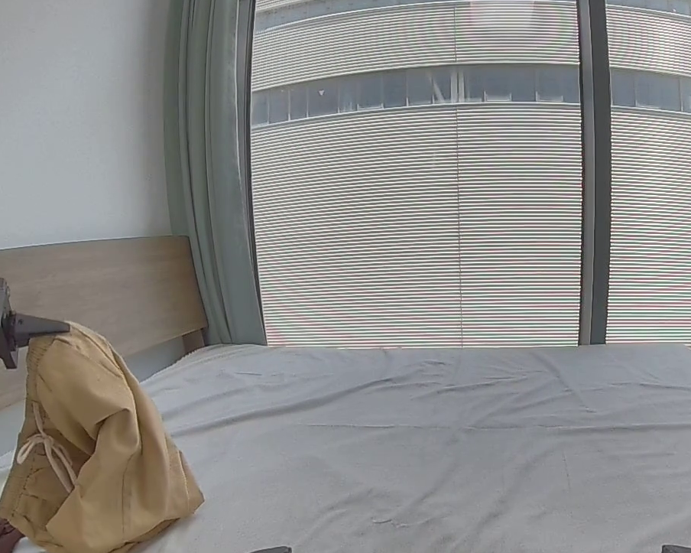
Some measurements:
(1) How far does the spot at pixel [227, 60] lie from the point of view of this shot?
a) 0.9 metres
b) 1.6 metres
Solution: b
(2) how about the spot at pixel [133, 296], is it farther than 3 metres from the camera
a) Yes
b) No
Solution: b
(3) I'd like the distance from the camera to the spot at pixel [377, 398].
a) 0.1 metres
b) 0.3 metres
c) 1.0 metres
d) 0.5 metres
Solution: c
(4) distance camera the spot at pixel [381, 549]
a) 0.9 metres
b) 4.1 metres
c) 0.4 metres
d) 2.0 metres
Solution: c
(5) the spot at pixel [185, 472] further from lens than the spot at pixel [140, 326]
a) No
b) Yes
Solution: a
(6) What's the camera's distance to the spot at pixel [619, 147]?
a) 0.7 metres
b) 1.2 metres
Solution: b
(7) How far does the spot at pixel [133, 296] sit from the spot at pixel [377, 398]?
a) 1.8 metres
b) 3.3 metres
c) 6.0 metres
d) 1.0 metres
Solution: d
